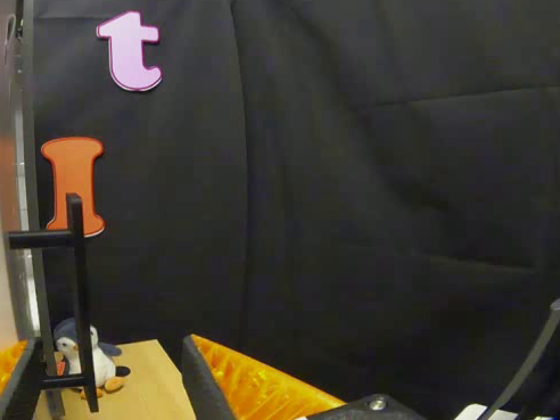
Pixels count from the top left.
[INFO] the toy penguin at (x=105, y=372) z distance from camera: 0.683 m.
[INFO] point (x=108, y=174) depth from viewpoint: 0.927 m.
[INFO] camera depth of point (x=357, y=104): 0.954 m.
[INFO] camera depth of point (x=365, y=306): 0.992 m.
